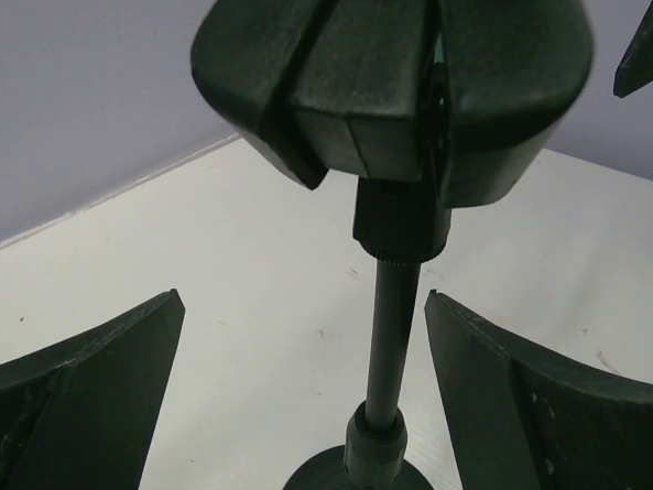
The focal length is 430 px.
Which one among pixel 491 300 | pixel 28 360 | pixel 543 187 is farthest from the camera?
pixel 543 187

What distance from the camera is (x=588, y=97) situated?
0.608 m

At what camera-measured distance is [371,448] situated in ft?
0.527

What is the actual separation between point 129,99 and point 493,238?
0.470 meters

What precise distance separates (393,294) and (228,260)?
357 millimetres

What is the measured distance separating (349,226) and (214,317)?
0.619 feet

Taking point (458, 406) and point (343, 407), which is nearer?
point (458, 406)

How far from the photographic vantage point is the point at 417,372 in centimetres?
34.7

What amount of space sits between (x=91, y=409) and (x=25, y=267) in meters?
0.443

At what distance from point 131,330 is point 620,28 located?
0.676 m

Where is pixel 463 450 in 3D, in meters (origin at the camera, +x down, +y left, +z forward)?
(0.054, -0.036, 0.112)

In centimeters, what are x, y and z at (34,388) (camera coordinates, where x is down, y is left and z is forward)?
(2.5, 5.1, 7.3)

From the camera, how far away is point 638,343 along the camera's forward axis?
370 mm

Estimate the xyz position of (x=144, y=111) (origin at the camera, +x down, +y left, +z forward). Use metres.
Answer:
(-0.174, 0.237, 0.558)

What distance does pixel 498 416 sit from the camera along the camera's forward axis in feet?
0.292

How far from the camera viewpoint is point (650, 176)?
606 millimetres

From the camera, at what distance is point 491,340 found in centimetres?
9.9

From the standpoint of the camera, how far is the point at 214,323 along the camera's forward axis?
387 millimetres

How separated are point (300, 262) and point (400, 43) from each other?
0.404 metres

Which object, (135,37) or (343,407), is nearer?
(343,407)

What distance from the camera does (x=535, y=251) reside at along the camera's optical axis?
0.462m

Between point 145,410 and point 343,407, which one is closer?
point 145,410

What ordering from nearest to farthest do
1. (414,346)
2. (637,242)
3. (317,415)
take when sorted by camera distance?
(317,415), (414,346), (637,242)
